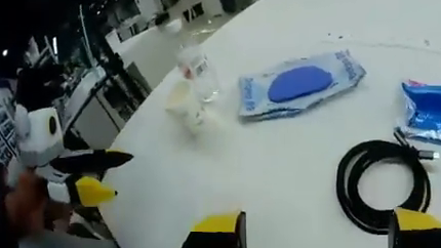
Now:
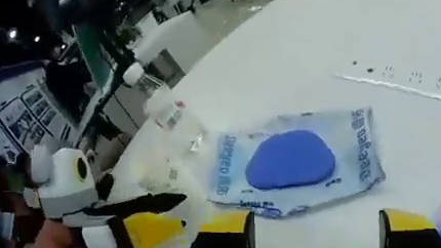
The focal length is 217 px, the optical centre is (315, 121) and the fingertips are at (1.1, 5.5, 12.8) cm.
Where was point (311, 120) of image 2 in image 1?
[309, 60]
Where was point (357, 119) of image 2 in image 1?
[339, 55]
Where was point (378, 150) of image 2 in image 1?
[359, 63]
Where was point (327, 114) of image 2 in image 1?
[319, 56]
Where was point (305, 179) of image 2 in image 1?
[314, 89]
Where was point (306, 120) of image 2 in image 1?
[305, 61]
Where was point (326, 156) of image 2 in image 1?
[325, 75]
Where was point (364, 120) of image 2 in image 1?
[345, 54]
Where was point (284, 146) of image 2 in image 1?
[293, 75]
